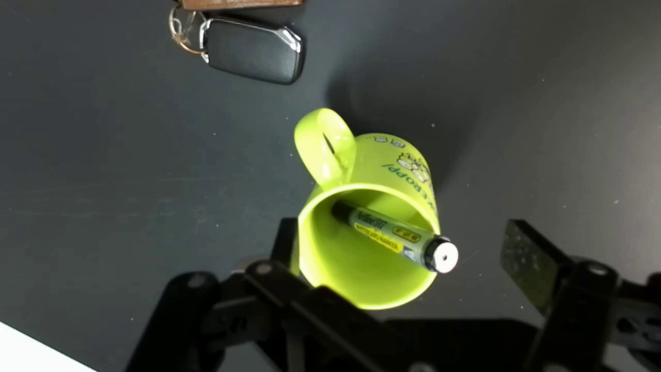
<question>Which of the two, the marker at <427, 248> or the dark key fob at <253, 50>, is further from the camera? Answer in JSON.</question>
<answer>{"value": "dark key fob"}</answer>
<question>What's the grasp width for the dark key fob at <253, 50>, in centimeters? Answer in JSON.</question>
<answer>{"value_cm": 3.6}</answer>
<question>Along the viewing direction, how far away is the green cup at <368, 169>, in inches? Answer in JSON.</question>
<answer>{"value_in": 8.4}</answer>
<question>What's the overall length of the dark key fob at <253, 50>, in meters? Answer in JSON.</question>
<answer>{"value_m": 0.074}</answer>
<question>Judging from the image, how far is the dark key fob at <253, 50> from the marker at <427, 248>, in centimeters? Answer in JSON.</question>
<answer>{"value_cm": 17.8}</answer>
